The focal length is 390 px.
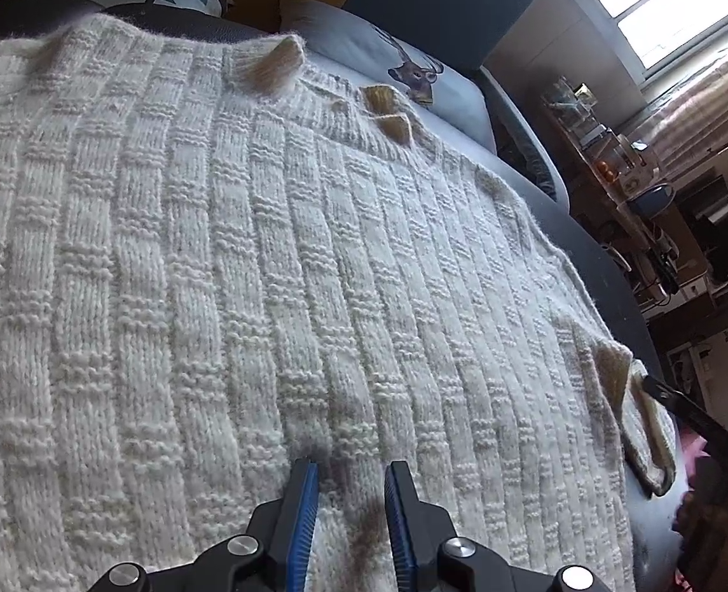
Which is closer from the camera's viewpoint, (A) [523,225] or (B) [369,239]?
(B) [369,239]

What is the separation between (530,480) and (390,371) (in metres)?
0.098

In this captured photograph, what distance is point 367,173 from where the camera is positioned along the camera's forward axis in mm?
224

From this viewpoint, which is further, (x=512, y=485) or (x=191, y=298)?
(x=512, y=485)

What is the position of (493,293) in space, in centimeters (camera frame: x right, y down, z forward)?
(8.1, -0.4, 23.6)

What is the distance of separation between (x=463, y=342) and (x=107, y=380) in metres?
0.158

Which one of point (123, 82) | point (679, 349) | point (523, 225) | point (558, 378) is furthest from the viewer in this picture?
point (679, 349)

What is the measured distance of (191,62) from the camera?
0.193m

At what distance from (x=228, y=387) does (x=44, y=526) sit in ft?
0.240

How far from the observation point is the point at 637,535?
0.774 feet

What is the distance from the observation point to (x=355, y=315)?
0.522 ft

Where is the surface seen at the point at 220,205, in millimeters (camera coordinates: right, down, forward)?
(-58, -39, 149)

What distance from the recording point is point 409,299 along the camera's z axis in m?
0.185

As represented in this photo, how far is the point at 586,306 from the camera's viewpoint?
33.9 centimetres

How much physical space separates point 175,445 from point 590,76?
5.553ft

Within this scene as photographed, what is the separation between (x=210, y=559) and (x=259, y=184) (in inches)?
5.89

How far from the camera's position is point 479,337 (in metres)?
0.202

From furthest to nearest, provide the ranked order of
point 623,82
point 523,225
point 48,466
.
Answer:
point 623,82 > point 523,225 > point 48,466

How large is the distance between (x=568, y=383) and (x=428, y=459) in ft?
0.507

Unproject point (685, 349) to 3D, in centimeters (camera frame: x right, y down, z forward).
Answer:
(228.4, 24.8, 205.8)

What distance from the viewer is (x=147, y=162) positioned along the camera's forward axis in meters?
0.139

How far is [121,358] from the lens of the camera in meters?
0.099

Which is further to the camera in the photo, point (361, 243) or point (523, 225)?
point (523, 225)
